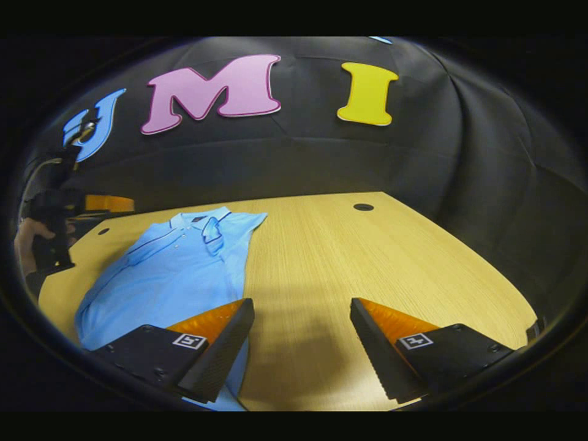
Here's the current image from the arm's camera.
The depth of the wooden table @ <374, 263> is 0.271 m.
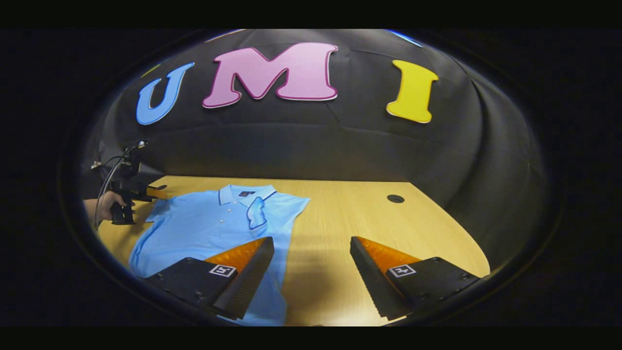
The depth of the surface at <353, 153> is 0.437 m.
